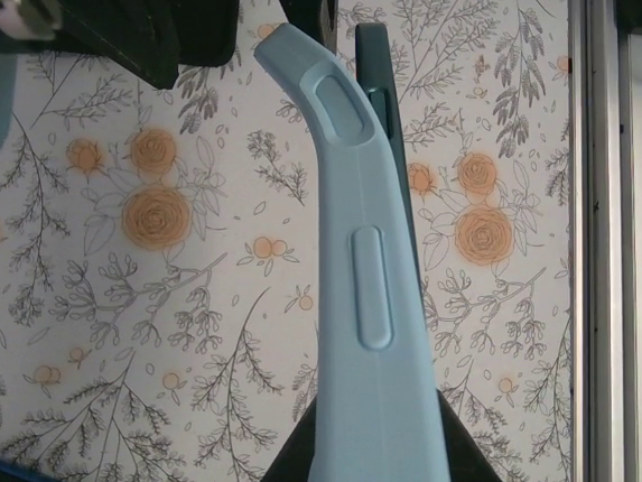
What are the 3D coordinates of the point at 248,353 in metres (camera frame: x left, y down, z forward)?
(0.042, 0.067, 0.294)

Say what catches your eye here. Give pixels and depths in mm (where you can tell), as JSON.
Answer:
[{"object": "light blue phone case", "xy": [370, 308], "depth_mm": 53}, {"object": "dark teal phone", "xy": [396, 118]}]

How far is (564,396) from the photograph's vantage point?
29.7cm

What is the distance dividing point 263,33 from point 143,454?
264 millimetres

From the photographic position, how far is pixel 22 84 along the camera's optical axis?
305mm

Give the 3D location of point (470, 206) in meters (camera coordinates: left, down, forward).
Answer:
(-0.097, -0.022, 0.307)

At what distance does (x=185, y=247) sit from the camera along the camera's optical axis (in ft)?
0.98

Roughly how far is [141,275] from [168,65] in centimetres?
16.3

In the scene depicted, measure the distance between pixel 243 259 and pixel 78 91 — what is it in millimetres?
142

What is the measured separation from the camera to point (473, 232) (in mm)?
306

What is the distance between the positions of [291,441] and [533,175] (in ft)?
0.95

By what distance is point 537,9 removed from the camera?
0.32m

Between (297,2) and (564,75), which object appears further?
(564,75)

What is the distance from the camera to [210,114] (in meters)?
0.31

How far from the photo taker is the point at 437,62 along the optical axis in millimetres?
316

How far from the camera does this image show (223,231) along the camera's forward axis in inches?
11.83

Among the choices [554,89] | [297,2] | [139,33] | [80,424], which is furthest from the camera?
[554,89]

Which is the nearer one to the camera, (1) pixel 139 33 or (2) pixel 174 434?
(1) pixel 139 33
